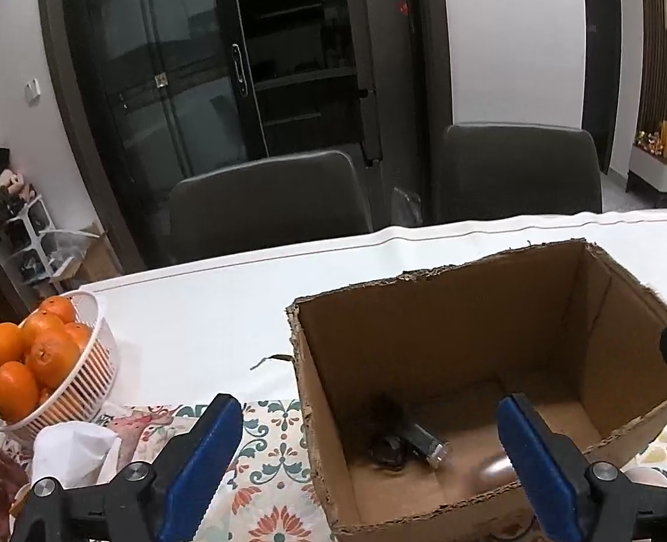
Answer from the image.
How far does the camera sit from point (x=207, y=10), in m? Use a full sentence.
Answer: From where the picture was taken, point (x=207, y=10) is about 1.056 meters away.
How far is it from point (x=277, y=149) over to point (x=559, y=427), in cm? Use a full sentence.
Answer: The straight-line distance between point (x=277, y=149) and point (x=559, y=427) is 325.2 centimeters.
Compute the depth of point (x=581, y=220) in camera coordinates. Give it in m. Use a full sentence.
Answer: The distance between the lens and point (x=581, y=220) is 0.518 meters.
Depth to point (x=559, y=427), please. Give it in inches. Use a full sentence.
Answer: In this image, the depth of point (x=559, y=427) is roughly 9.9 inches.
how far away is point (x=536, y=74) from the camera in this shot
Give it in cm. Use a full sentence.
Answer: The camera sees point (x=536, y=74) at a depth of 107.8 centimeters.
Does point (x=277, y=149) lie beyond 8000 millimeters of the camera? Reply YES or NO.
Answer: NO
